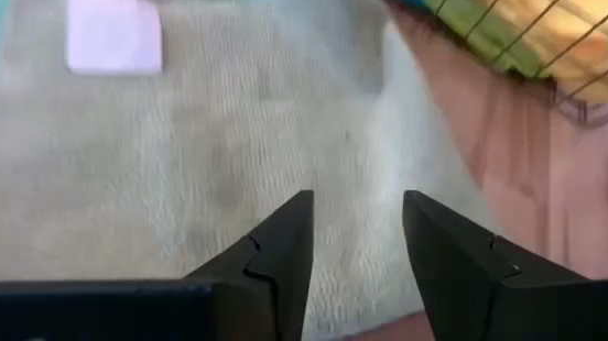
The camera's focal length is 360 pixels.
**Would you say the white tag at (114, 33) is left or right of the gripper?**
Left

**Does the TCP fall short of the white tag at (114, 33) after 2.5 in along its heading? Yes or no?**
Yes

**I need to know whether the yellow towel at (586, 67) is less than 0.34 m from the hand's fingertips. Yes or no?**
Yes

